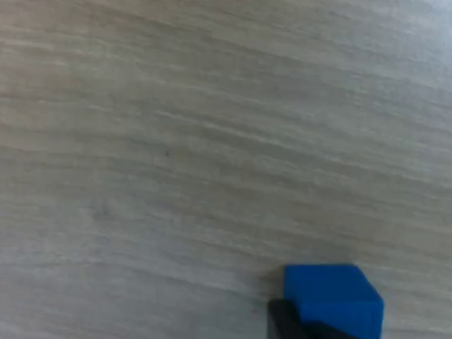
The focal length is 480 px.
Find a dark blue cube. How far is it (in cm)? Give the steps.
Position in the image: (335, 295)
Edges: (284, 280), (383, 311)
Apparent size = √((383 - 284)² + (311 - 280)²) = 104 px
Real size ≈ 3.4 cm
Distance from the camera = focal length · real size / apparent size = 480 · 3.4 / 104 = 15.7 cm
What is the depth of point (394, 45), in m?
0.149
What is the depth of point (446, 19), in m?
0.147
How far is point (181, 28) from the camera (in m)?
0.146
